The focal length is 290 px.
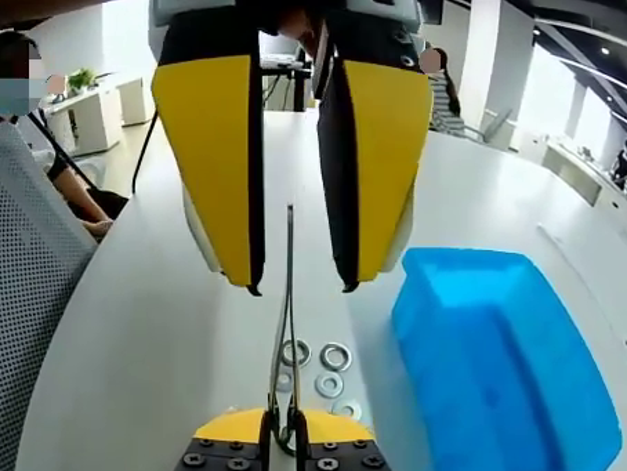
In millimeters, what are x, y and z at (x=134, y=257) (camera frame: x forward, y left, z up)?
(208, 147, -14)

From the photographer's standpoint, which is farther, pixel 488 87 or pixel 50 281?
pixel 488 87

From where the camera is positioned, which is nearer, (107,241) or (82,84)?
(107,241)

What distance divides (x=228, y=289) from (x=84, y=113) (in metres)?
3.491

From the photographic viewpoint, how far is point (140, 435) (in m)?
0.101

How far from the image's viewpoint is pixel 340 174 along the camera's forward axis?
56 millimetres

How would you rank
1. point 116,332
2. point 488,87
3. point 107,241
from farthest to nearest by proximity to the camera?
point 488,87 → point 107,241 → point 116,332

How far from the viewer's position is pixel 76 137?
8.331 feet

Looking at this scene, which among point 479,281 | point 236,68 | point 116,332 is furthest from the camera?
point 479,281

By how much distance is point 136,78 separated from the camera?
9.642 ft

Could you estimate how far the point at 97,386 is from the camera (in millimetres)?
117

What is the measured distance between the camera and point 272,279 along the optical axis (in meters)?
0.207

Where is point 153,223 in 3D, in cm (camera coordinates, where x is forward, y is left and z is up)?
(25.0, 15.1, 1.6)

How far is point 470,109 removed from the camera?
137.80 inches

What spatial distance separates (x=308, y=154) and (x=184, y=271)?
28.4cm

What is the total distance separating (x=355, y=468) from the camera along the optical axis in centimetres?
5.9

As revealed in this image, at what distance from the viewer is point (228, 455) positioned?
6.3cm

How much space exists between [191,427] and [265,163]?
33.2 cm

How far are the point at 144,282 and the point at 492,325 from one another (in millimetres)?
269

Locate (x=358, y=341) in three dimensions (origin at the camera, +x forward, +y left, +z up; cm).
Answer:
(17.1, -2.9, -6.5)

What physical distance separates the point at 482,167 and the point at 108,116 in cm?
345.8

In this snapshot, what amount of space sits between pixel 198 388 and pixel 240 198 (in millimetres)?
129
